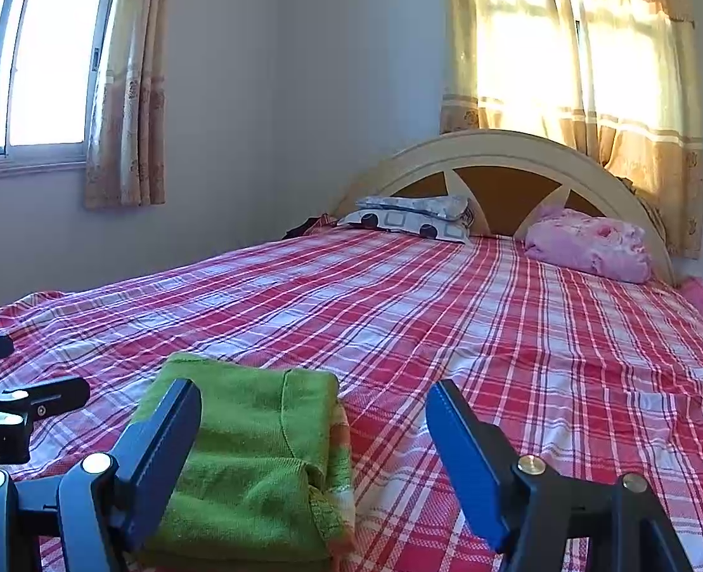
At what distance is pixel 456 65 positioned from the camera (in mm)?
1748

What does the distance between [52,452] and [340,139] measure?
218.0 centimetres

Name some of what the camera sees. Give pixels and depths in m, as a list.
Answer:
- green garment [257,468]: 0.239 m

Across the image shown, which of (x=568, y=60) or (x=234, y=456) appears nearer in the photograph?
(x=234, y=456)

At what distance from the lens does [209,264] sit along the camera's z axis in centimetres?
100.2

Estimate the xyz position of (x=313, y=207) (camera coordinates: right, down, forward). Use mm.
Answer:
(-226, -471, 2333)

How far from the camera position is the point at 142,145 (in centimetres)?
142.1

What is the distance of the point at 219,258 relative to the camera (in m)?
1.08

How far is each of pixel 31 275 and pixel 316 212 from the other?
1.61 metres

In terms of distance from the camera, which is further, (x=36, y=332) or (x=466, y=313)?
(x=466, y=313)

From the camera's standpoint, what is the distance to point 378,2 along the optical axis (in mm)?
1873

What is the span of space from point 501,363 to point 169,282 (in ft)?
2.33

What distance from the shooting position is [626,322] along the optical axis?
30.19 inches

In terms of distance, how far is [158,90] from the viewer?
4.658 feet

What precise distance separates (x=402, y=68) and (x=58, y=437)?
2.21 meters

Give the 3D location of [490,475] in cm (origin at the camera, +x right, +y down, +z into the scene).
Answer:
(3.1, 4.0, 7.4)

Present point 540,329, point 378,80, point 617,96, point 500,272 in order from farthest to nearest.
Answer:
point 378,80
point 617,96
point 500,272
point 540,329

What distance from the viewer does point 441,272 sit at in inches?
42.14
